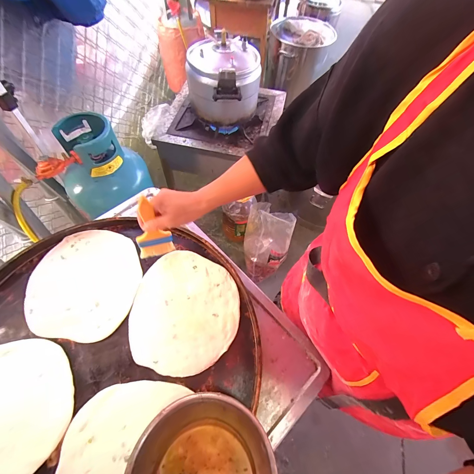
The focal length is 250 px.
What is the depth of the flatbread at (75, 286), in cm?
52.9
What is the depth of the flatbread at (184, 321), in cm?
50.9
